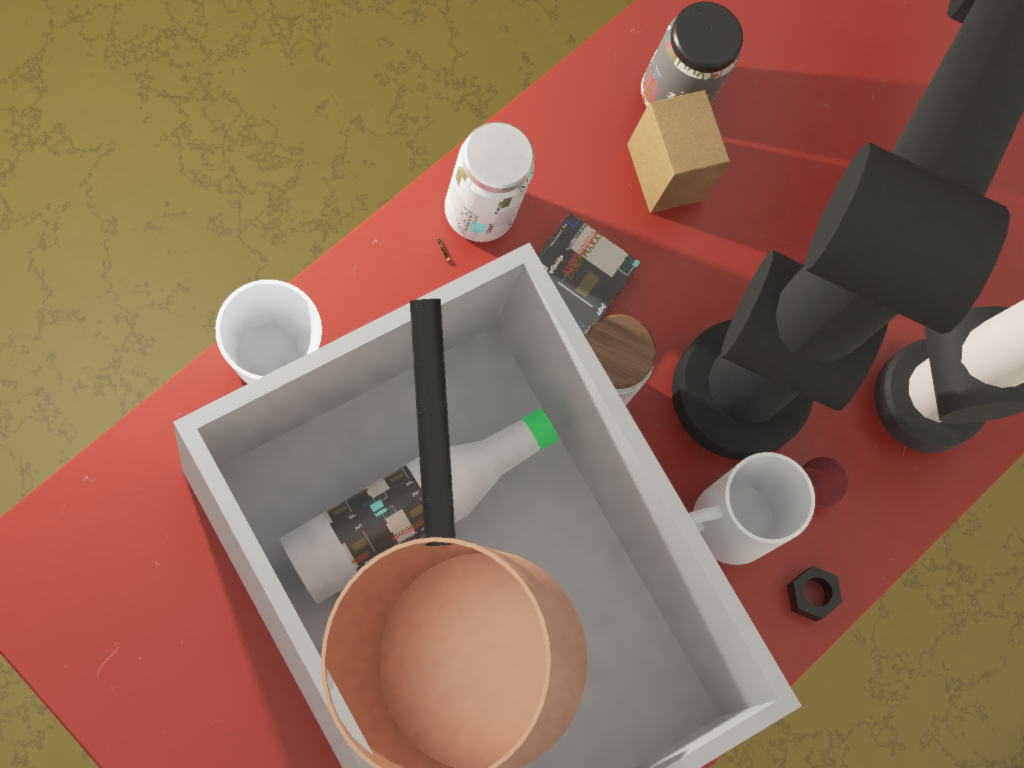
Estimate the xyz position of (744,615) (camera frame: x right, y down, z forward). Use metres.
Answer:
(0.171, 0.170, 1.292)

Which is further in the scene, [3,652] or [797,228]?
[797,228]

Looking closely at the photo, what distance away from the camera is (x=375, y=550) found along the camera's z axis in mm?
1370

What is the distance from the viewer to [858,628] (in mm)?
2288

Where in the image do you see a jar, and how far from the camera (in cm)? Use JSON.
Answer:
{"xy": [489, 181], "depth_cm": 139.4}

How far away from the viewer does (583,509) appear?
1.467 m

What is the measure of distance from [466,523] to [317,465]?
0.131m

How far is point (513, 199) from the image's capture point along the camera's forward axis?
1425 millimetres

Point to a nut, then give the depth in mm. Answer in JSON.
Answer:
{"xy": [828, 588], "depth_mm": 1470}

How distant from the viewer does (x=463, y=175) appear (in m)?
1.412

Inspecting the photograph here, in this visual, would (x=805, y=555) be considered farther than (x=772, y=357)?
Yes

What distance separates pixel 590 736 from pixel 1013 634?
42.37 inches

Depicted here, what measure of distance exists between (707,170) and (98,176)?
108.7 cm

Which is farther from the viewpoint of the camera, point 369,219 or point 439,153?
point 439,153

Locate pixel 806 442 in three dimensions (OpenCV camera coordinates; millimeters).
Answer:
(253, 50, 1513)

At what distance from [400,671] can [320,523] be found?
13.8 cm

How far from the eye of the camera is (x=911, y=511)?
1.511m

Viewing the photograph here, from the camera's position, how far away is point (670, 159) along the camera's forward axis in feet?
4.795

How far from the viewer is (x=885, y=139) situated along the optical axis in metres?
1.598
